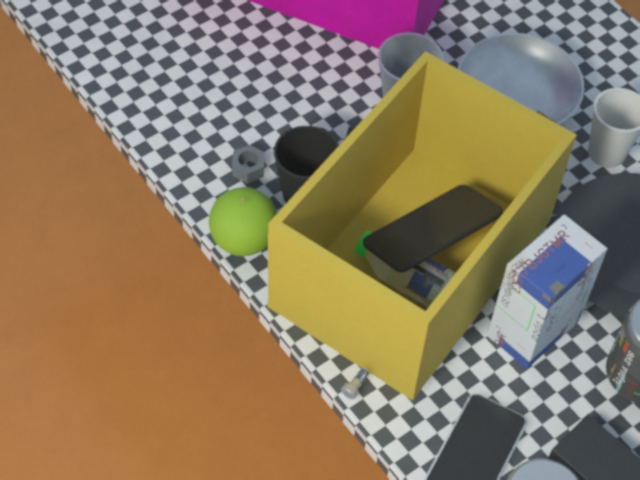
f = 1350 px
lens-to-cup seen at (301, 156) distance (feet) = 5.3
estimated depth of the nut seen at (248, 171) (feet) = 5.4
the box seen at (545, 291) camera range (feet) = 4.6
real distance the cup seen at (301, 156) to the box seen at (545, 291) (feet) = 1.2
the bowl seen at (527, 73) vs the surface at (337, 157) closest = surface at (337, 157)
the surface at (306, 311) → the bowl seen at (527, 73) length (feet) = 1.6
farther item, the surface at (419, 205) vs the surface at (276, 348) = surface at (276, 348)
